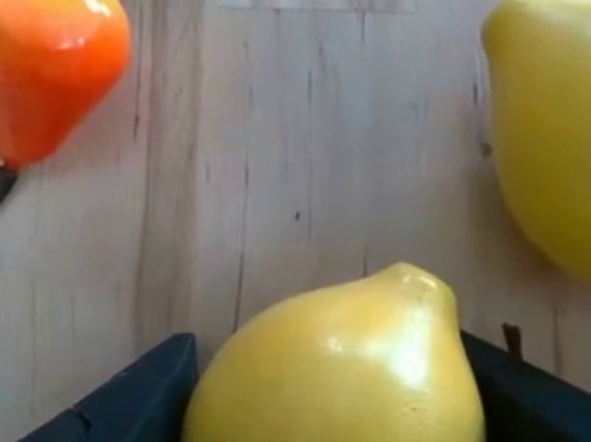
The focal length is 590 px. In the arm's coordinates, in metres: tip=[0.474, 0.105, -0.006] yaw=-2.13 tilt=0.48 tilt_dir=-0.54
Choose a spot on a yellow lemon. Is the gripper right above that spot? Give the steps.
Yellow lemon: at (334, 419)
Where the gripper would land: (326, 351)
Error right in the image ≈ -0.003 m
Error up in the image ≈ -0.006 m
Image right, in the arm's axes = (cos(yaw), sin(yaw)) = (cos(-2.13), sin(-2.13)) = (-0.531, -0.848)
Image up, in the arm's axes = (-sin(yaw), cos(yaw)) = (0.848, -0.531)
Move = error right · image right + error up · image up = -0.003 · (-0.531, -0.848) + (-0.006) · (0.848, -0.531) = (-0.003, 0.006) m
Target = tip + move = (0.474, 0.105) + (-0.003, 0.006) = (0.471, 0.111) m
Length of the move = √((-0.003)² + 0.006²) = 0.007 m
Lined up (within 0.02 m)? 0.007 < 0.02, so yes
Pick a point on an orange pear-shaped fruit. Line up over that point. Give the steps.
Orange pear-shaped fruit: at (28, 35)
Where the gripper would land: (326, 351)
Error right in the image ≈ -0.047 m
Error up in the image ≈ 0.049 m
Image right, in the arm's axes = (cos(yaw), sin(yaw)) = (cos(-2.13), sin(-2.13)) = (-0.531, -0.848)
Image up, in the arm's axes = (-sin(yaw), cos(yaw)) = (0.848, -0.531)
Move = error right · image right + error up · image up = -0.047 · (-0.531, -0.848) + 0.049 · (0.848, -0.531) = (0.067, 0.014) m
Target = tip + move = (0.474, 0.105) + (0.067, 0.014) = (0.541, 0.119) m
Length of the move = √(0.067² + 0.014²) = 0.068 m
Lined up before moving (within 0.02 m)? 0.068 ≥ 0.02, so no
